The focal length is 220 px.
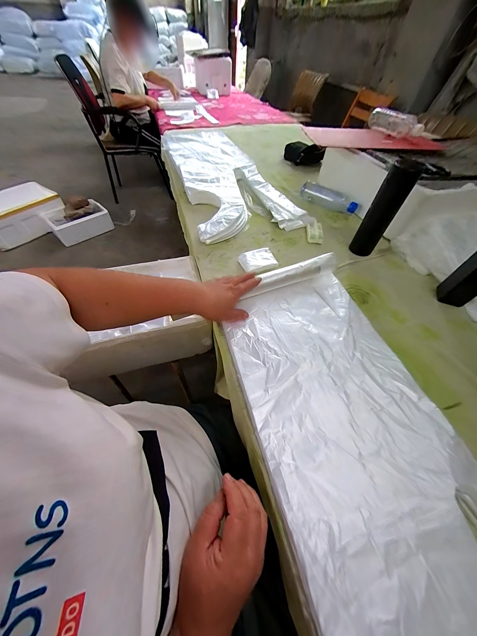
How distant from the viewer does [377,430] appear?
0.354 m

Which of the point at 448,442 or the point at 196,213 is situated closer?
the point at 448,442

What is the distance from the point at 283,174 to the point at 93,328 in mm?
1061

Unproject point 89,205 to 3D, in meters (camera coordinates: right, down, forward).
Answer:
(-1.129, -0.850, 1.659)

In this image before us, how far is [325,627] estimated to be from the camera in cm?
22.9

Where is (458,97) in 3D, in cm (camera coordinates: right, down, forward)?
(147.1, -147.1, 146.2)

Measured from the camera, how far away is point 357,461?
0.327m

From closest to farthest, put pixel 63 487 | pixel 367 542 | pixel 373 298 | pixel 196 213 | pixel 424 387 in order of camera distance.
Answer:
pixel 63 487 < pixel 367 542 < pixel 424 387 < pixel 373 298 < pixel 196 213

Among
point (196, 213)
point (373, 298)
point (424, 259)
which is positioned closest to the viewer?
point (373, 298)

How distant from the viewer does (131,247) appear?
1800mm

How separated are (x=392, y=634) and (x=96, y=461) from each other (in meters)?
0.357

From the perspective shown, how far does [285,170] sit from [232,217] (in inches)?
23.60

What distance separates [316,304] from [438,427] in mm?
293

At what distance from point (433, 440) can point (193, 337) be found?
501 mm

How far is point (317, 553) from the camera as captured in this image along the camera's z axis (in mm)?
264

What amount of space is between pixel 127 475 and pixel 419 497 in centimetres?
37.8

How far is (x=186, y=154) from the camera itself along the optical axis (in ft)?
3.351

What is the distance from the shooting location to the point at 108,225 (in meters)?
1.732

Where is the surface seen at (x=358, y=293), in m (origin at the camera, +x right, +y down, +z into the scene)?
(0.299, -0.060, 0.545)

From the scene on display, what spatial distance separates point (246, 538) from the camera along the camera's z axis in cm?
24.0

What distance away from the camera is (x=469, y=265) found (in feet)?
1.586

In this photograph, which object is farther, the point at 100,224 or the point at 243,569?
the point at 100,224
